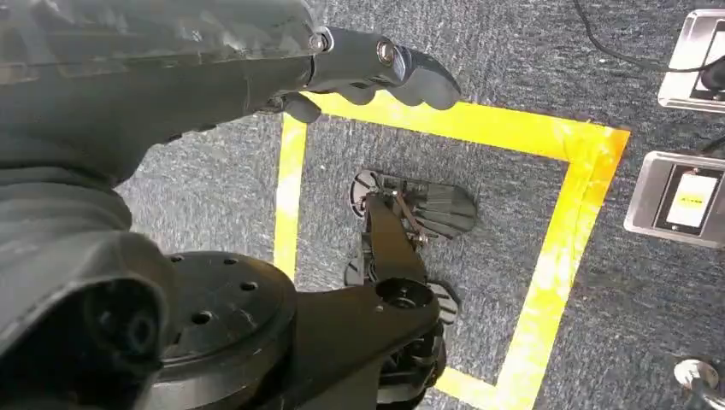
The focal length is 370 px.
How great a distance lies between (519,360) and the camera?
27.59 inches

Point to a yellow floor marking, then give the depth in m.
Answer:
(479,124), 0.620 m

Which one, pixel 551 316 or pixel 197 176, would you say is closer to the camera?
pixel 551 316

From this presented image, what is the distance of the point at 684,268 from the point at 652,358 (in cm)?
16.7

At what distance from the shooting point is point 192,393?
0.513 feet

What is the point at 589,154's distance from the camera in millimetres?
567

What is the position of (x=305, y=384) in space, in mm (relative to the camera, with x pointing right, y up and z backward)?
(-35, -99, -202)

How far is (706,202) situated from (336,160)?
0.61 m

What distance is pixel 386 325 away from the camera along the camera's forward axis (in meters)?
0.27

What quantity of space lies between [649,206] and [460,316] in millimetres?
372

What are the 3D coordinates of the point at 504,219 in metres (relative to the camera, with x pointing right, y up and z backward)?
(0.239, -0.023, -0.643)

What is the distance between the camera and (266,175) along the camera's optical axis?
0.84 metres

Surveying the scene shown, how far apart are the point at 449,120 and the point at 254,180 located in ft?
1.56

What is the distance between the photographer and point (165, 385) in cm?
15.0

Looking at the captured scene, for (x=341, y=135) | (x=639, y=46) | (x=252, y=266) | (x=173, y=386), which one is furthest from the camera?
(x=341, y=135)

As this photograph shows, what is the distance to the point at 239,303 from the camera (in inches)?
7.51

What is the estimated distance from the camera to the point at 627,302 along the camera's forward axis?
0.60 meters

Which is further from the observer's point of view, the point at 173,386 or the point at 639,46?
the point at 639,46
